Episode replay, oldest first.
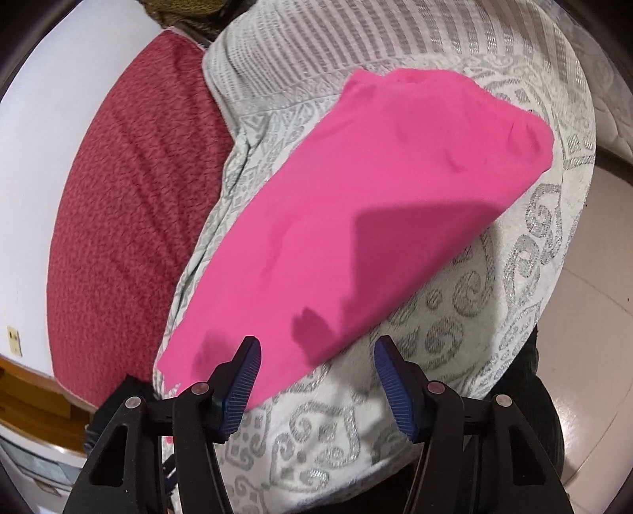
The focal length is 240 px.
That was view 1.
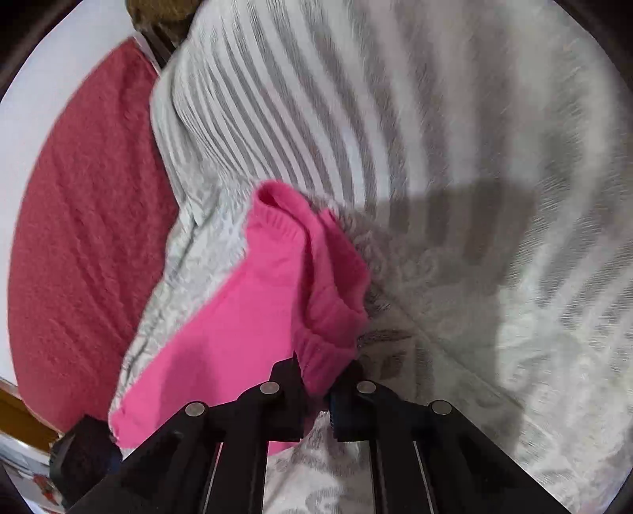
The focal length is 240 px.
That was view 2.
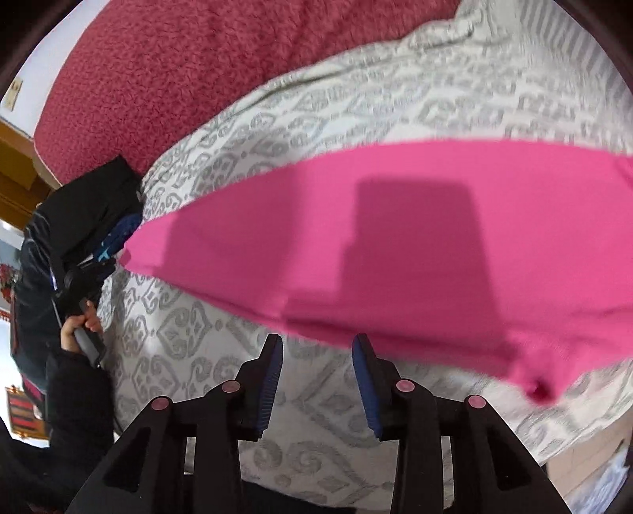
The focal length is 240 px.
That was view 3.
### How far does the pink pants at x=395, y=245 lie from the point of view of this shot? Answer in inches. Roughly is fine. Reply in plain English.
The depth is 7 inches.

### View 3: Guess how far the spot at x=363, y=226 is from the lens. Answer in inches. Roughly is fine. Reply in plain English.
Maybe 7 inches.

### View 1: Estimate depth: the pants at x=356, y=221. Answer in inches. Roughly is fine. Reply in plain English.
Looks like 6 inches.

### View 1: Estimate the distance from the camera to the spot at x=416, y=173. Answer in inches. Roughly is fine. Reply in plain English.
Roughly 5 inches.

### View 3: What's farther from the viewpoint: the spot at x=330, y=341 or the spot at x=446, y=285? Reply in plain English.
My answer is the spot at x=330, y=341.

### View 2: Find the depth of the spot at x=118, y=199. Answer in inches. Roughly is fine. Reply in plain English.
Approximately 13 inches.

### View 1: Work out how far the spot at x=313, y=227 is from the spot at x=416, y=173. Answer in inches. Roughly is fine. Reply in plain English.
I'd say 4 inches.

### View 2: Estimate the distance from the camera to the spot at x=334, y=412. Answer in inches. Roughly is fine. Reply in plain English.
Approximately 3 inches.

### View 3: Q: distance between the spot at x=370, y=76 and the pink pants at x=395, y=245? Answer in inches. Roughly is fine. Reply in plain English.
12 inches

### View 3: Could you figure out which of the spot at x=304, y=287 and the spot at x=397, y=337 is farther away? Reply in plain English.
Farther: the spot at x=304, y=287

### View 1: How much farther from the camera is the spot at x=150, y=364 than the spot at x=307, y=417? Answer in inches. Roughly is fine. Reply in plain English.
Depth difference is 17 inches.

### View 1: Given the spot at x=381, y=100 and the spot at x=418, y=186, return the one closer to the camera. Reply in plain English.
Looks like the spot at x=418, y=186.

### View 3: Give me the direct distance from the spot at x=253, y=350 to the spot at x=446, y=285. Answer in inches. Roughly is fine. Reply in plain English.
It comes to 6 inches.

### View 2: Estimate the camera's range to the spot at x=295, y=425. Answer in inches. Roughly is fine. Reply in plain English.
Close to 3 inches.

